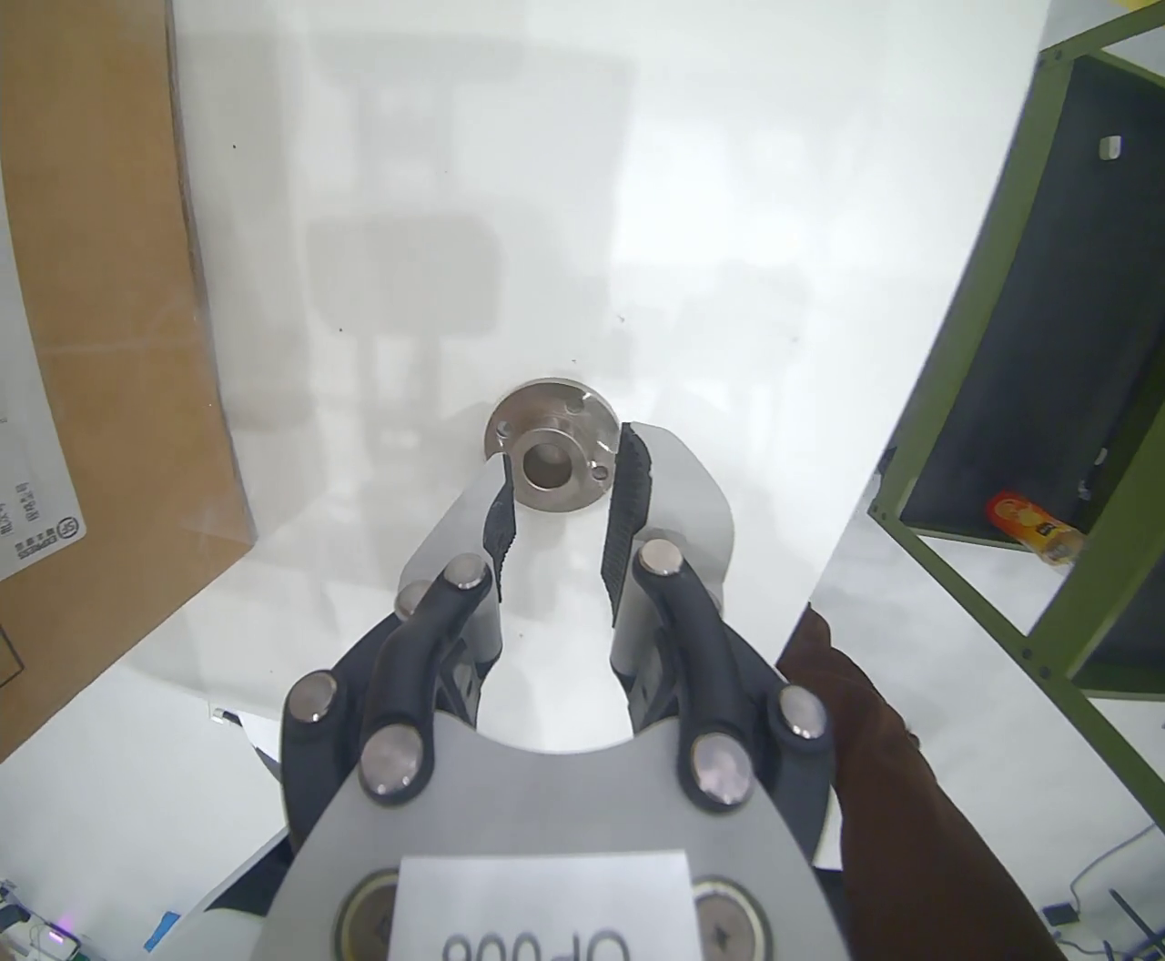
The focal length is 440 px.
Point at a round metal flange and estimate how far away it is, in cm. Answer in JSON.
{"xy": [556, 429], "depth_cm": 16.3}
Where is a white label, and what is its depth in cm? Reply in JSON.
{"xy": [596, 905], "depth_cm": 4.5}
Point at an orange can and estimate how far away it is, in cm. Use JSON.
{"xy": [1021, 519], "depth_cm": 60.3}
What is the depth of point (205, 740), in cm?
134.8
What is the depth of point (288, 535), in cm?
22.1
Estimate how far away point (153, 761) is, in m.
1.45
